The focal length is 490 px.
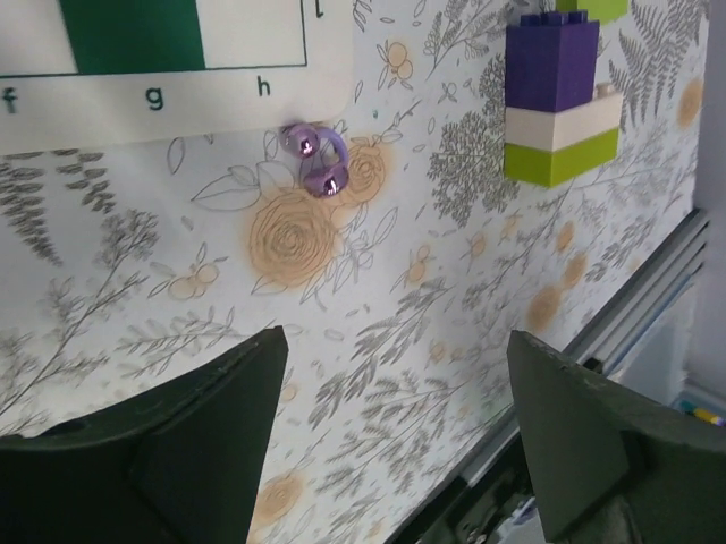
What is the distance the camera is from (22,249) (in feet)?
0.505

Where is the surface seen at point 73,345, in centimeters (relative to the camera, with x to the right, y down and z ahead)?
(-9.8, 2.5, 17.2)

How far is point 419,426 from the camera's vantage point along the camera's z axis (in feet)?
1.013

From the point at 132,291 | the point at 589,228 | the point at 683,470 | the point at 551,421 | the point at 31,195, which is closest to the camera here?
the point at 683,470

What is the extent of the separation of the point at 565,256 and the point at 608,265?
0.242ft

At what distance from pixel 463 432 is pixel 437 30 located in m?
0.261

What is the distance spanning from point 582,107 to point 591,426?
0.680ft

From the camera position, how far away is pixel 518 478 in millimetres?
405

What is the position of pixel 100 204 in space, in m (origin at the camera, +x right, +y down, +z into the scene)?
(-0.083, -0.021, 0.162)

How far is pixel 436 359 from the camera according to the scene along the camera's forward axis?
294mm

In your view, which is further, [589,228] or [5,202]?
[589,228]

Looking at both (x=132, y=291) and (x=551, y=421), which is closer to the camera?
(x=551, y=421)

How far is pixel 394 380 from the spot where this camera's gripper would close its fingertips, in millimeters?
136

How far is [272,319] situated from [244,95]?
9.2 centimetres

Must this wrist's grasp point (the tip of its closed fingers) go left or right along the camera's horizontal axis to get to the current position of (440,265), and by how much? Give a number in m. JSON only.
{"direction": "right", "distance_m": 0.033}

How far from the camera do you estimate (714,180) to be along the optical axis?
46.9 cm

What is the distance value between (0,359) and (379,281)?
0.492 feet

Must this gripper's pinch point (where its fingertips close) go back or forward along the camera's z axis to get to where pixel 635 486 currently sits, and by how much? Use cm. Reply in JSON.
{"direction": "back", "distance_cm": 8.3}

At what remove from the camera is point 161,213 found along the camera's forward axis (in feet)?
0.570

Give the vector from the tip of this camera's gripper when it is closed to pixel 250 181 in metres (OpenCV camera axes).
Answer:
(-0.052, -0.054, 0.039)

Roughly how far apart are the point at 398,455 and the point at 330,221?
0.556 feet

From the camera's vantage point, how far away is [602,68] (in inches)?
11.53

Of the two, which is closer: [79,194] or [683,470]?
[683,470]

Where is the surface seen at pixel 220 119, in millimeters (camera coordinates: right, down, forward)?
(-49, -53, 173)

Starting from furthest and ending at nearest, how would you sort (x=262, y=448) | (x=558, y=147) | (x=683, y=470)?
(x=558, y=147) → (x=262, y=448) → (x=683, y=470)

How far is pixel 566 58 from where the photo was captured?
222 millimetres

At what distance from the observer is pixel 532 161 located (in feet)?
0.828
